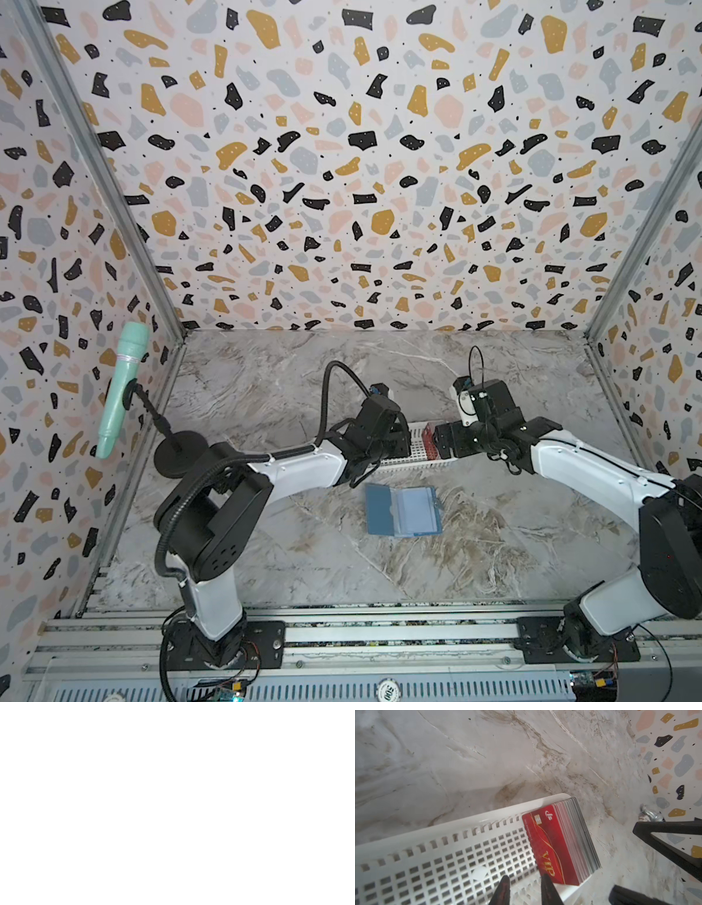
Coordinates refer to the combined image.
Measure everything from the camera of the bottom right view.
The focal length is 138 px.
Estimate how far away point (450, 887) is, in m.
0.135
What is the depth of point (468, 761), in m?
0.174
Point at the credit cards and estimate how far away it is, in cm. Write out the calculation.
Location: (553, 846)
Endpoints: (534, 856), (589, 835)
Size in pixels = sqrt((589 - 534)^2 + (856 - 835)^2) = 59 px
Physical size ≈ 7.4 cm
Distance = focal length * physical size / size in pixels = 138 * 7.4 / 59 = 17.3 cm
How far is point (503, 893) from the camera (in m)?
0.075
